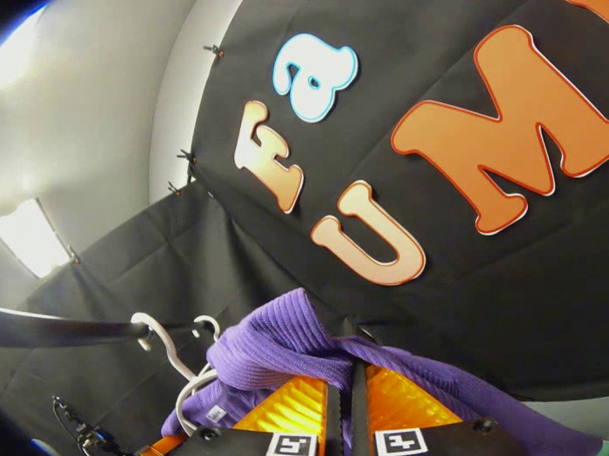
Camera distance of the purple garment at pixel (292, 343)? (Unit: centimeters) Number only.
11.7

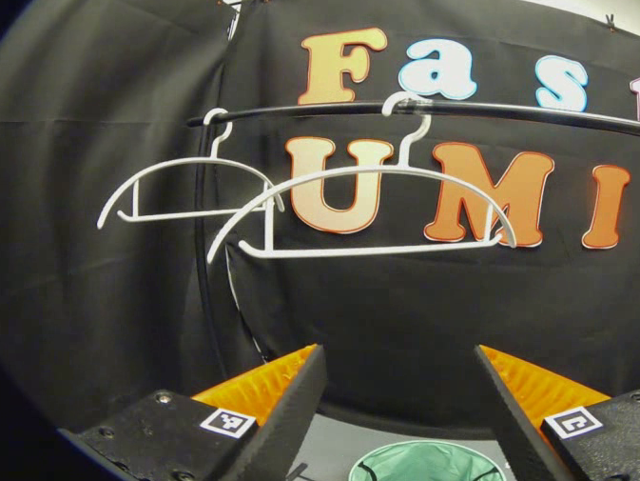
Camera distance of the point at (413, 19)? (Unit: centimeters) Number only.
72.0

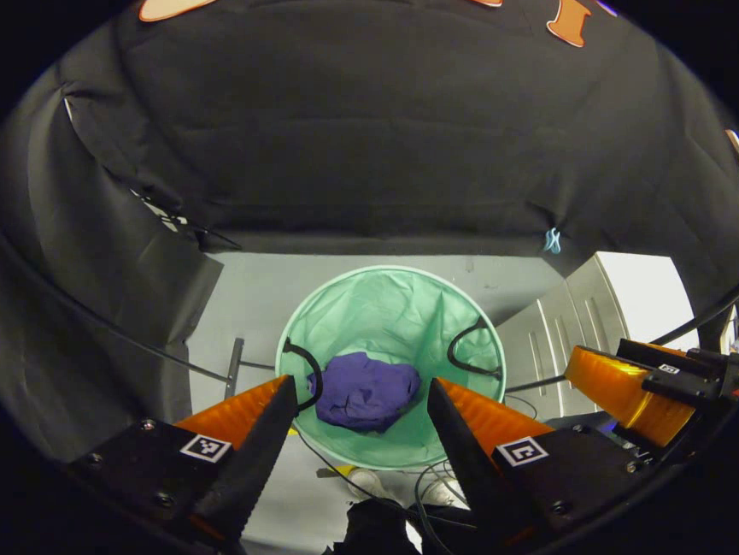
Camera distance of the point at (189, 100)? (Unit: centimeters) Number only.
35.4

